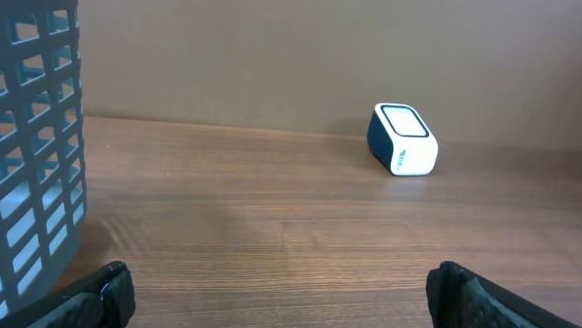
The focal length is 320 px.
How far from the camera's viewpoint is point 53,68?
0.20 meters

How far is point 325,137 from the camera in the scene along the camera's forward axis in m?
0.64

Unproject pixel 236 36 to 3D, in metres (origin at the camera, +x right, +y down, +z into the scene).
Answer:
(-0.094, -0.218, 0.540)

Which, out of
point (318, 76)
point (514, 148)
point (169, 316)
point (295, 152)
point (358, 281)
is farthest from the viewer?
point (514, 148)

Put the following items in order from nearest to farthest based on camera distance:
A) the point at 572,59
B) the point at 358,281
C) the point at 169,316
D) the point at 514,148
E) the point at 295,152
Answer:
1. the point at 169,316
2. the point at 358,281
3. the point at 295,152
4. the point at 572,59
5. the point at 514,148

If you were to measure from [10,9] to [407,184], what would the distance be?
503mm

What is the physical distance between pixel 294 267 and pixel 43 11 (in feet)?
0.95

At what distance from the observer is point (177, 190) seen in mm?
414

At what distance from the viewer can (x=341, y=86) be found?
61.2 cm

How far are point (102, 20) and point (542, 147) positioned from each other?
37.87 inches

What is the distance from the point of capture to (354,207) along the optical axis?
1.444 ft

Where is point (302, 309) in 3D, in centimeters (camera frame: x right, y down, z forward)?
(1.0, 13.3, 28.6)

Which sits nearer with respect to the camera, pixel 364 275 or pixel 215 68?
pixel 364 275

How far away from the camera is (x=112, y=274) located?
0.09m

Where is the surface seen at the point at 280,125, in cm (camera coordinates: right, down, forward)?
(-2.2, -7.7, 63.5)

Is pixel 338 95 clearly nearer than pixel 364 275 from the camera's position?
No

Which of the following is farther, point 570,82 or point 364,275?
point 570,82

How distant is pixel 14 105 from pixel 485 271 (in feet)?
1.49

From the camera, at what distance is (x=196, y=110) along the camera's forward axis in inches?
23.45

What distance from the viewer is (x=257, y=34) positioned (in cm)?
54.3

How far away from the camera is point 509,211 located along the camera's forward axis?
19.38 inches

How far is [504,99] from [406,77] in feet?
0.79

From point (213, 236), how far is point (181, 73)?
1.101 feet
